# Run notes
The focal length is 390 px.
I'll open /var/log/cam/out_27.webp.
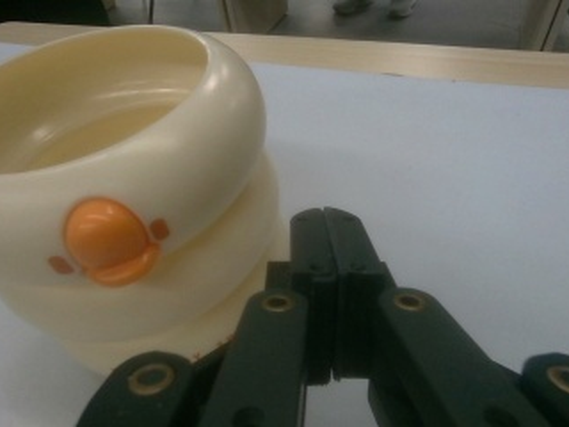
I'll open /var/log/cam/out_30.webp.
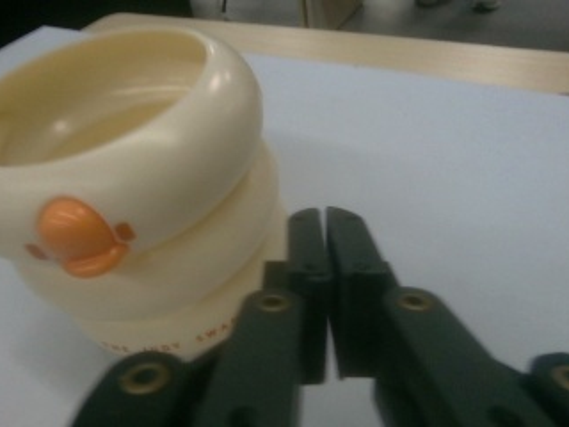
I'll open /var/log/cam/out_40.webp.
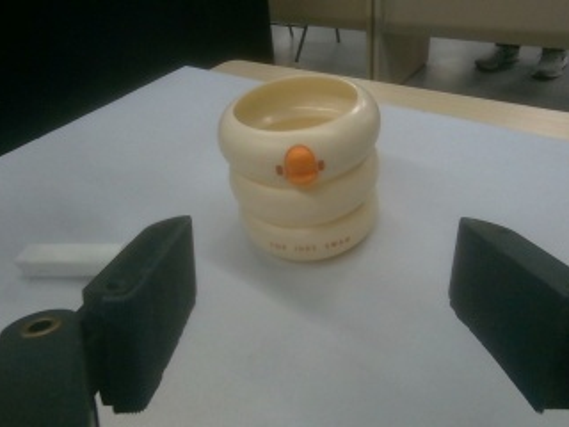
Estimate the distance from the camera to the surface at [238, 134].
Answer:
I'd say 22.6cm.
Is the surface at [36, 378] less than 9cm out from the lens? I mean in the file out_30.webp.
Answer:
No
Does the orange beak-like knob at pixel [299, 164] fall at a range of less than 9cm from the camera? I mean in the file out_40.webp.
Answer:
No
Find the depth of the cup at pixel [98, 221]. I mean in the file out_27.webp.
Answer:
Somewhere near 7.0cm.
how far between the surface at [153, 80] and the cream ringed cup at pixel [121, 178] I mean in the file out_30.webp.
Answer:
~7.9cm
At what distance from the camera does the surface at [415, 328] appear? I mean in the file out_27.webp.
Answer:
It's 6.3cm away.
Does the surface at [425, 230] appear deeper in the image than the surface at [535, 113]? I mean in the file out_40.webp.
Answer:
No
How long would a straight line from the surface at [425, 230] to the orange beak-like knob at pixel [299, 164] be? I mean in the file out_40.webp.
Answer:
Looks like 12.8cm.
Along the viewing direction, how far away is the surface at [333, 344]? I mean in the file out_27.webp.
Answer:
Depth: 7.9cm.
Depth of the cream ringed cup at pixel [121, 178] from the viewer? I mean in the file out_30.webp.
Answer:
9.4cm or so.
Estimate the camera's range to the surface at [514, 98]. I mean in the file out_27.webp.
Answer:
Somewhere near 25.9cm.
